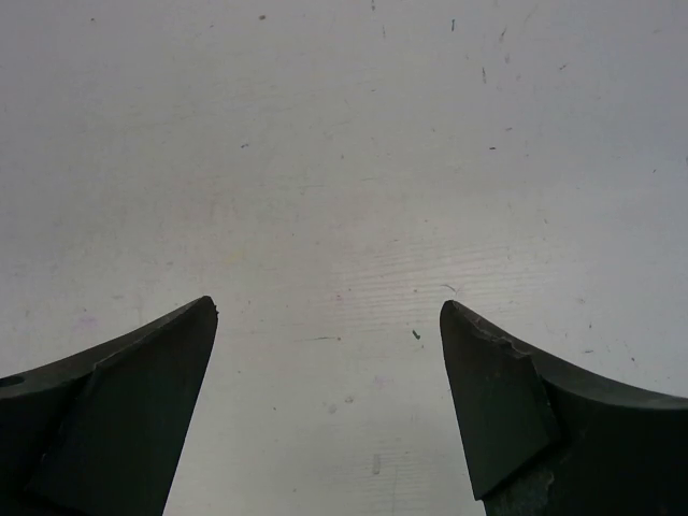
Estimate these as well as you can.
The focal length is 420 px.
camera-to-surface at [130, 284] distance:
39.3 cm
sensor-to-surface at [360, 343] distance:
33.9 cm
the surface at [670, 347]-the surface at [589, 41] closer to camera:
the surface at [670, 347]
the surface at [606, 104] distance from lens:
33.6 cm
the surface at [325, 166]/the surface at [582, 306] closer to camera:
the surface at [582, 306]
